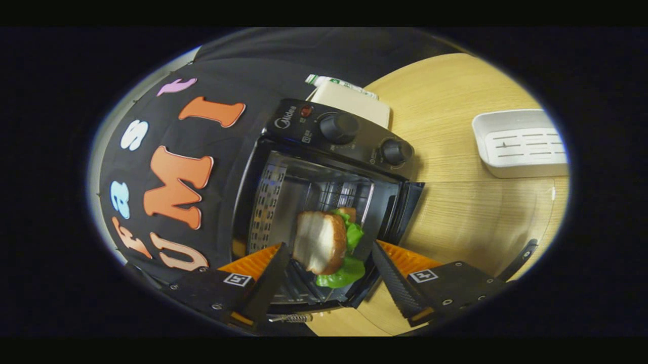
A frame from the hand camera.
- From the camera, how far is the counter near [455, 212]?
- That's 0.140 meters.
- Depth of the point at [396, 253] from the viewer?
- I'd estimate 0.120 meters.
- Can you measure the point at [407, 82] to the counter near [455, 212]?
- I'd say 0.322 meters.
